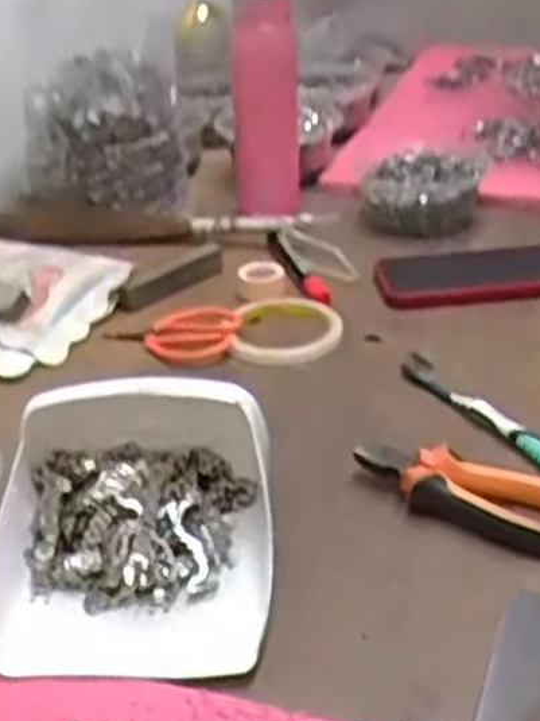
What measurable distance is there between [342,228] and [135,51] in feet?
0.840

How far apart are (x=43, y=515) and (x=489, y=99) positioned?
1029 millimetres

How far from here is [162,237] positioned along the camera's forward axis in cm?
101.3

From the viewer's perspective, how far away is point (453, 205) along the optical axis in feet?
3.269

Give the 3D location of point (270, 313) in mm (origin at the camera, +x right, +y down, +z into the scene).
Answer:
(0, -39, 860)

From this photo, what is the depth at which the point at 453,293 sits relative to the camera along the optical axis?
2.853ft

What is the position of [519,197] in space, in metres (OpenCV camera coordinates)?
(0.254, -0.165, 1.064)

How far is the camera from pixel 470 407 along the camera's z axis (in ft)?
2.349

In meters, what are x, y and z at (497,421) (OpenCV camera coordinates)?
(0.154, 0.041, 0.692)

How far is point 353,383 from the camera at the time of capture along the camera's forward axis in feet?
2.497

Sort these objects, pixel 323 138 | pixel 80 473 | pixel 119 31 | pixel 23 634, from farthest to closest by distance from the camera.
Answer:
pixel 323 138
pixel 119 31
pixel 80 473
pixel 23 634

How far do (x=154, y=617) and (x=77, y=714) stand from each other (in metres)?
0.077

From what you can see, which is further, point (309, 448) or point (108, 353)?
point (108, 353)

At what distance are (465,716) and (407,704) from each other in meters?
0.028

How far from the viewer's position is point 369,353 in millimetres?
794

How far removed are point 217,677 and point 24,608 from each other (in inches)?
4.58

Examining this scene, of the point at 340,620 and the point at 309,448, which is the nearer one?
the point at 340,620

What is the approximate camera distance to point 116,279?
879 millimetres

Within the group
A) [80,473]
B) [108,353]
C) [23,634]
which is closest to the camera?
[23,634]

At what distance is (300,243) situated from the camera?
95.0 centimetres

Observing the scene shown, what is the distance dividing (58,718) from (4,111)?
70.5 centimetres

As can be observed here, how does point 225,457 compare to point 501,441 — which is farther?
point 501,441

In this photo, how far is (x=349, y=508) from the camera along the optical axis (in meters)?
0.624
